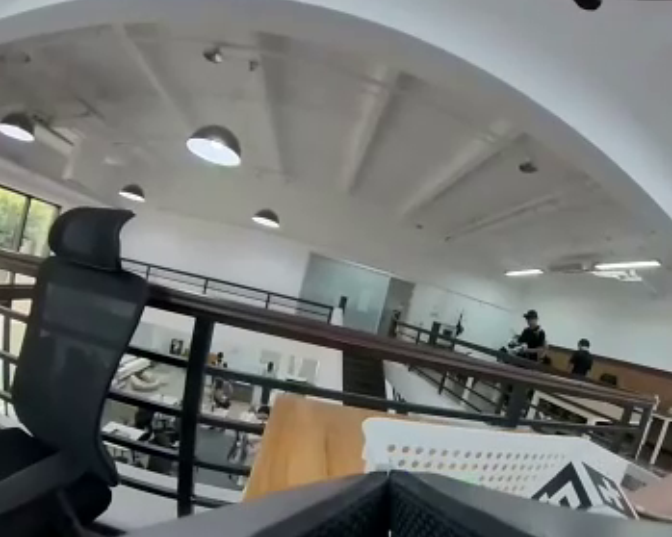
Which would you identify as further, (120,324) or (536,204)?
(536,204)

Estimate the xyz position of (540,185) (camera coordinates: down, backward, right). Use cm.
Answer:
(-132.0, -359.1, 282.9)

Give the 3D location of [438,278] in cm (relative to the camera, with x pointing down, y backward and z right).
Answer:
(16.0, -606.5, 218.8)

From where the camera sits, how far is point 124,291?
0.676 metres

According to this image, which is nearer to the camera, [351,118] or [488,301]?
[351,118]

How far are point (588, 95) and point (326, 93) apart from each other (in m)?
3.288

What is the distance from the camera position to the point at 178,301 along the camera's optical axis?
2.912 ft

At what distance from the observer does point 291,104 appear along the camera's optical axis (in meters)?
4.141

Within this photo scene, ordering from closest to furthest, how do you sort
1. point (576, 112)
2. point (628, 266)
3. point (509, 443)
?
point (509, 443) < point (576, 112) < point (628, 266)

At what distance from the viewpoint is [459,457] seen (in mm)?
246

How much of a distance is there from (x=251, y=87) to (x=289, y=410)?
4266 mm

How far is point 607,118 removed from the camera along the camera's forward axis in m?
1.115

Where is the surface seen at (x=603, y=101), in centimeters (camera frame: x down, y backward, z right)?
(-100.3, -112.7, 135.7)

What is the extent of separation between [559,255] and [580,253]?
431 millimetres

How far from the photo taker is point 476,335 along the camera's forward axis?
5731mm

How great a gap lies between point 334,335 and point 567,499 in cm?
77.2

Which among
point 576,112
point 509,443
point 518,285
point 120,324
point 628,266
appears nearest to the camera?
point 509,443

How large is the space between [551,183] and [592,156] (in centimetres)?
292.9

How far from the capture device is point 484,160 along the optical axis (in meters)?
3.688

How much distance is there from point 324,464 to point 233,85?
15.018 ft

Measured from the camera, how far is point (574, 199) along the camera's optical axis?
129.58 inches

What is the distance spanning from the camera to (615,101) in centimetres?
114.7

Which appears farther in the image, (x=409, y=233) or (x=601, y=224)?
(x=409, y=233)
